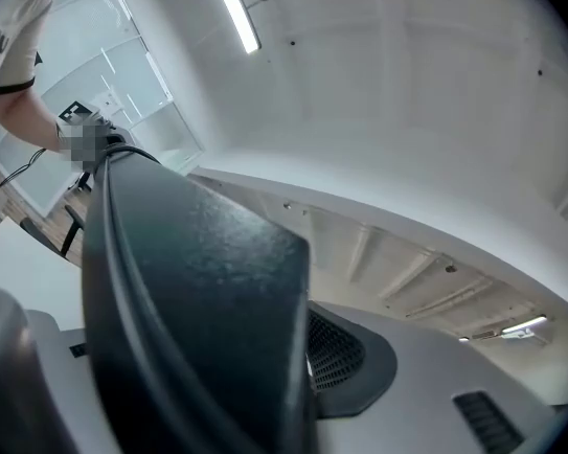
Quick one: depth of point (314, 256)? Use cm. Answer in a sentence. The camera sees point (314, 256) at a depth of 521.4 cm.
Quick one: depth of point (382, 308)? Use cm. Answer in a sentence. The camera sees point (382, 308) at a depth of 458.4 cm.
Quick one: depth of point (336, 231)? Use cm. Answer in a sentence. The camera sees point (336, 231) at a depth of 376.6 cm.
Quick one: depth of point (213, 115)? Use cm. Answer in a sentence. The camera sees point (213, 115) at a depth of 192.5 cm.
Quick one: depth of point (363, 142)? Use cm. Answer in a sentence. The camera sees point (363, 142) at a depth of 147.4 cm.
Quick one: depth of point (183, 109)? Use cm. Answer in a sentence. The camera sees point (183, 109) at a depth of 155.4 cm.
